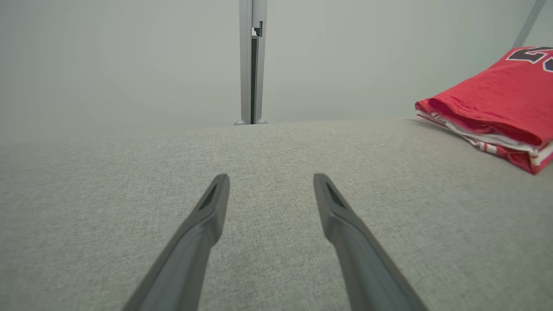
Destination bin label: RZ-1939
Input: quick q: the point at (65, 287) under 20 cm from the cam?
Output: Yes
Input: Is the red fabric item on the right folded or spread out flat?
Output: The red fabric item is folded.
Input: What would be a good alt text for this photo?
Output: A two-fingered gripper reaches over a plain grey surface with red fabric off to the right.
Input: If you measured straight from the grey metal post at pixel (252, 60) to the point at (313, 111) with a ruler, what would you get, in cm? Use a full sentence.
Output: The point at (313, 111) lies at a distance from the grey metal post at pixel (252, 60) of about 25.4 cm.
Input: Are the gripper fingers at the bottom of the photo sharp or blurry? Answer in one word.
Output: Blurry
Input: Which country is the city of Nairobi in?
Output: Nairobi is in Kenya.
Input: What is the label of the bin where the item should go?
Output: The item should go in the bin labelled RZ-1939.
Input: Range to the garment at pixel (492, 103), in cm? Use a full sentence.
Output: The distance from the camera to the garment at pixel (492, 103) is 33.0 cm.
